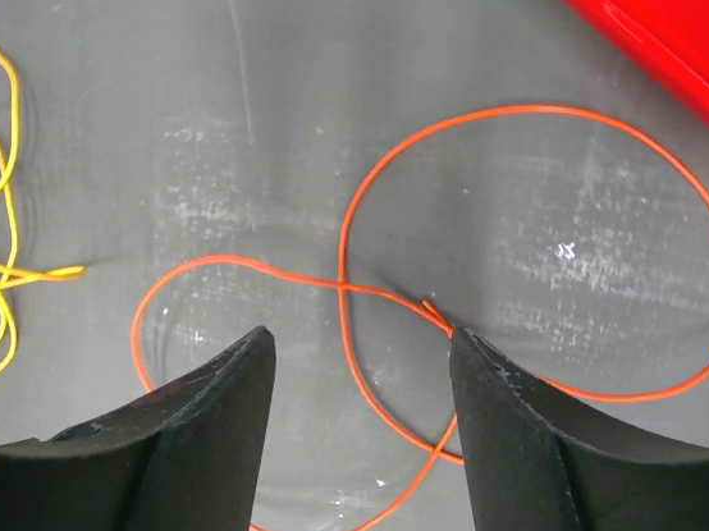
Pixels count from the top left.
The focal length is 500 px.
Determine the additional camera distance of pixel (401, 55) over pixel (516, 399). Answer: 77 millimeters
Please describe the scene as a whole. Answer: A thin orange cord lies in loose, crossing loops on a worn grey surface, and part of a tangled yellow cord is visible at the left edge. A shiny red object enters the view at the upper right corner. Two dark gripper fingers extend from the bottom of the image, set apart from each other over the orange cord.
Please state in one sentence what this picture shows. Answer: The picture shows a dark two-fingered gripper above a scuffed grey surface on which thin orange and yellow cords lie, with part of a glossy red object at the edge.
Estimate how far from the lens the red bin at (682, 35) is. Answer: 116 millimeters
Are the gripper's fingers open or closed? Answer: They are open.
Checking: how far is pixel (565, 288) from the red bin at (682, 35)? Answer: 85 millimeters
